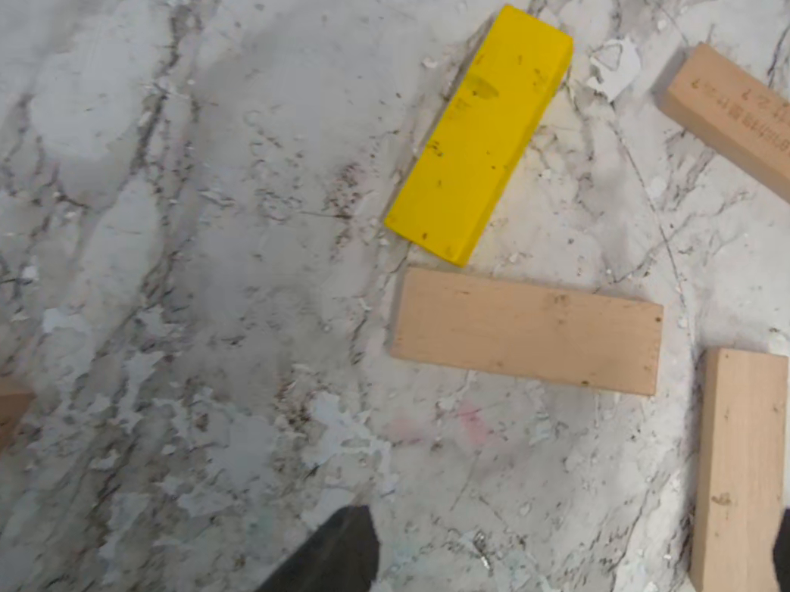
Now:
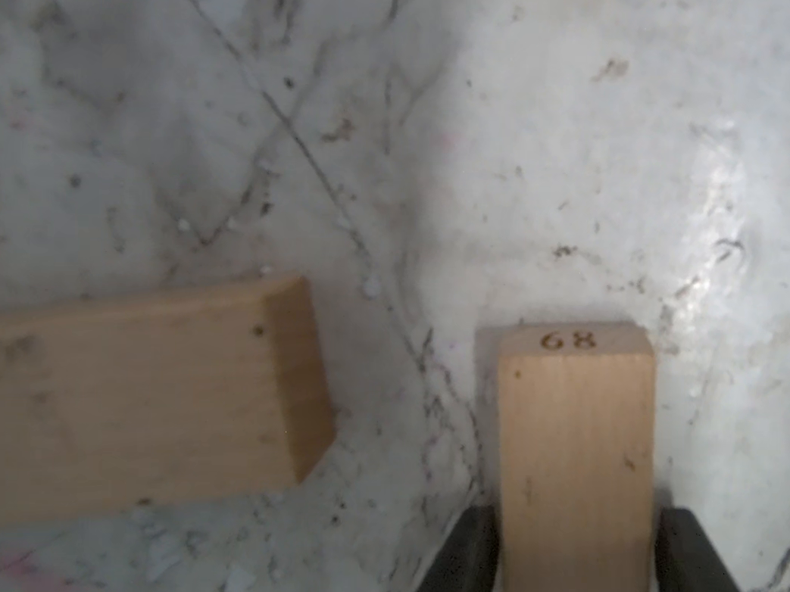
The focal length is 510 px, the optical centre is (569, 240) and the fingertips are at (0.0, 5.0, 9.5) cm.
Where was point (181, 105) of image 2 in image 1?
[625, 223]
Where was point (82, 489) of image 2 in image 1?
[560, 368]
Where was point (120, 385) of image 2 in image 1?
[594, 326]
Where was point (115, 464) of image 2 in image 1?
[579, 361]
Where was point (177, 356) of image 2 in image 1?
[622, 320]
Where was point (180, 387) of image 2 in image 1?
[618, 334]
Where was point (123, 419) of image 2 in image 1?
[589, 341]
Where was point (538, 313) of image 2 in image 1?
[754, 350]
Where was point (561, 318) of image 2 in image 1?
[762, 352]
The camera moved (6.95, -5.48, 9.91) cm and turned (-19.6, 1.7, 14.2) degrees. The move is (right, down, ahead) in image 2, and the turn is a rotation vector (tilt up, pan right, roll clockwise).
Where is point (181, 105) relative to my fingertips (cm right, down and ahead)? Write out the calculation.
Match in image 1: (625, 223)
Lens distortion: small
Corrected for the turn = (625, 223) rotated by (19.6, -1.7, -14.2) degrees = (584, 28)
Parallax in x = 584 - 181 = 403 px
Pixels from centre = 584 - 569 = 15 px
Depth = (focal length * move right - pixels from centre * move ahead) / parallax = (510 * 6.95 - 15 * 9.91) / 403 = (3544.5 - 148.65) / 403 = 3395.85 / 403 = 8.4 cm
Right of the camera = (x - centre x) * depth / focal length = (181 - 569) * 8.4 / 510 = -6.4 cm
Down from the camera = (y - centre y) * depth / focal length = (105 - 240) * 8.4 / 510 = -2.2 cm
From the fingertips = (right, down, depth) - fingertips = (-6.4, -2.2, 8.4) - (0.0, 5.0, 9.5) = (-6.4, -7.2, -1.1) cm
Between the fingers? no
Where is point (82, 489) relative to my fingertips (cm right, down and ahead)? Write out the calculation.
Match in image 1: (560, 368)
Lens distortion: small
Corrected for the turn = (560, 368) rotated by (19.6, -1.7, -14.2) degrees = (555, 193)
Parallax in x = 555 - 82 = 473 px
Pixels from centre = 555 - 569 = -14 px
Depth = (focal length * move right - pixels from centre * move ahead) / parallax = (510 * 6.95 - (-14) * 9.91) / 473 = (3544.5 - (-138.74)) / 473 = 3683.24 / 473 = 7.8 cm
Right of the camera ≈ -7.5 cm
Down from the camera ≈ 3.6 cm
From the fingertips = (right, down, depth) - fingertips = (-7.5, 3.6, 7.8) - (0.0, 5.0, 9.5) = (-7.5, -1.4, -1.7) cm
Between the fingers? no
